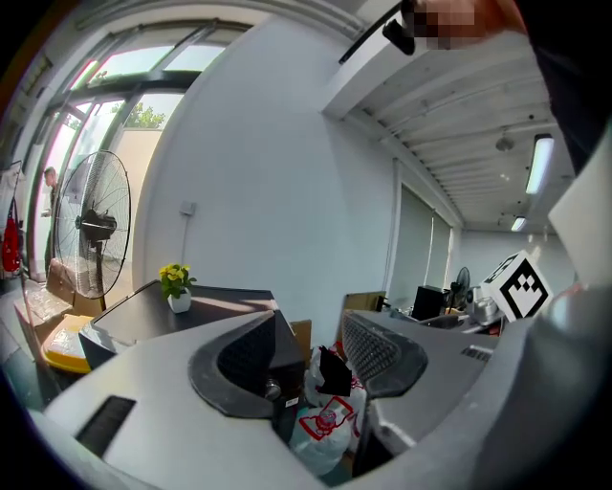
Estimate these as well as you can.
Looking at this photo, is the point at (177,278) or the point at (256,341) farther from where the picture was taken?
The point at (177,278).

How big is the depth gap between the point at (412,225) and the point at (241,293), in centimetres?
~145.2 cm.

What is the distance between the camera and the point at (313,247), in centimetres?
~113.7 cm.

